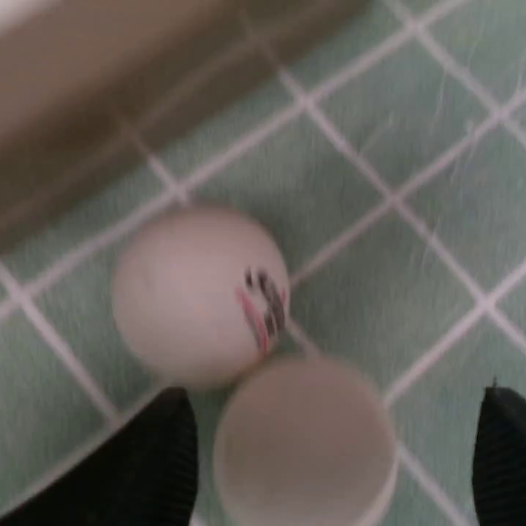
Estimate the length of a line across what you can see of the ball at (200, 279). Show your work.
Actual size ≈ 4.0 cm
Endpoints: (200, 207), (200, 389)
Size in pixels = 389 − 207 = 182 px
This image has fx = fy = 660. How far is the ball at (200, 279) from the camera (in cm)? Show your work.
Depth = focal length × actual size / size in pixels = 660 × 4.0 / 182 = 14.5 cm
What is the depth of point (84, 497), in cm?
8.0
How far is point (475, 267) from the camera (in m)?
0.189
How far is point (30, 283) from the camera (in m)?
0.165
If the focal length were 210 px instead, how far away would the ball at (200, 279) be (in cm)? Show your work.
Depth = focal length × actual size / size in pixels = 210 × 4.0 / 182 = 4.6 cm
